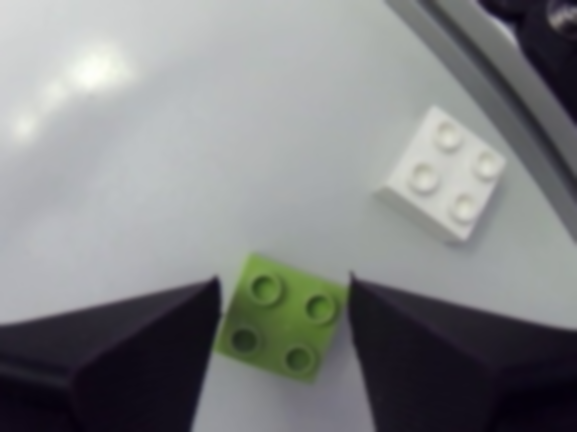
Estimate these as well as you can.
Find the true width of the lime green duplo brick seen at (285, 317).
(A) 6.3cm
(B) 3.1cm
(B)

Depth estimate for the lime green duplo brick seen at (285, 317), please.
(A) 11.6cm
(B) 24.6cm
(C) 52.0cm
(A)

